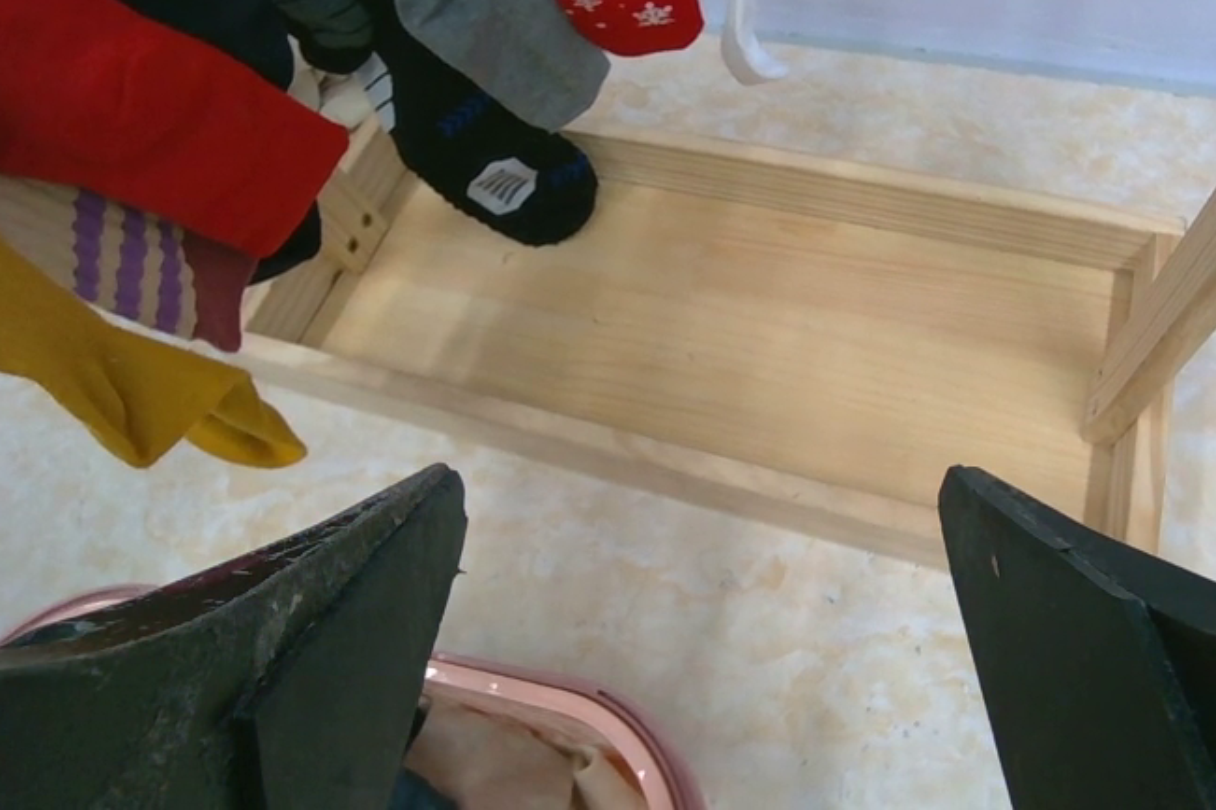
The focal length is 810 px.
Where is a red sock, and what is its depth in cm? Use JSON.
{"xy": [129, 114], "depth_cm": 31.1}
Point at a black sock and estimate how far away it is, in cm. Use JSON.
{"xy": [509, 170], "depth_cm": 53.0}
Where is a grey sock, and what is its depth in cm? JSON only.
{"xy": [477, 2], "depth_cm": 41.0}
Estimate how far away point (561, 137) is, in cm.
54.2
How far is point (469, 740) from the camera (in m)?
0.359
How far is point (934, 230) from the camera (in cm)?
54.2
